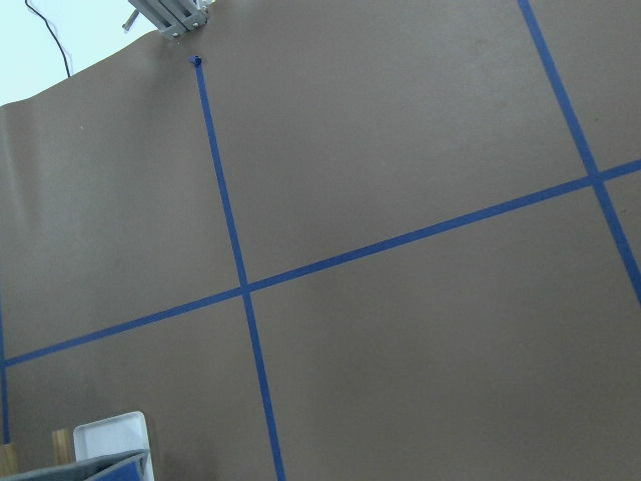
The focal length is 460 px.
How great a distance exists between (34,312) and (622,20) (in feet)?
2.680

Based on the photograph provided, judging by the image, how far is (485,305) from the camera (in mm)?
470

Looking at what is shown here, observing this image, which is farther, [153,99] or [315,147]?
[153,99]

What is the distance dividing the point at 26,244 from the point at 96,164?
0.538ft

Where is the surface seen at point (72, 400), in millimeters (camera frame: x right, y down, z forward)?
(-333, 215, 617)

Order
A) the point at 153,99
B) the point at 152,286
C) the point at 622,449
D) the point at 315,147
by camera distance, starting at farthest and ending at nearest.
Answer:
the point at 153,99
the point at 152,286
the point at 315,147
the point at 622,449

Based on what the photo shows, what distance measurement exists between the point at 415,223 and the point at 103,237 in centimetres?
43.0

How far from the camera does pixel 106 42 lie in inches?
33.39

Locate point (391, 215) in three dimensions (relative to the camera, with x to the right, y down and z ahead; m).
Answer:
(0.077, -0.026, 0.517)

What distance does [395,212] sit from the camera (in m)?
0.516

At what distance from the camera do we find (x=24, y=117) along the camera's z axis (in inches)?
29.10

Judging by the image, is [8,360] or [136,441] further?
[8,360]

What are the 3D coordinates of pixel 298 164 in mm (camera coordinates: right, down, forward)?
(-28, -91, 565)

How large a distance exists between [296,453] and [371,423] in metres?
0.091

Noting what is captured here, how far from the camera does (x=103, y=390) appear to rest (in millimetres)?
604

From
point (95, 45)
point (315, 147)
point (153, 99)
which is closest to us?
point (315, 147)

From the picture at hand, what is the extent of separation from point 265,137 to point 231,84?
97 millimetres

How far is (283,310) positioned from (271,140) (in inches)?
8.35

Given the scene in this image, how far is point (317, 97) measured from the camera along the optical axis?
57.2 centimetres

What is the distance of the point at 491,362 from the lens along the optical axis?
459mm

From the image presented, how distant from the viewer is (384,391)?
488mm

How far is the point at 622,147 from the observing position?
0.452 metres

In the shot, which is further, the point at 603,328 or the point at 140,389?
the point at 140,389
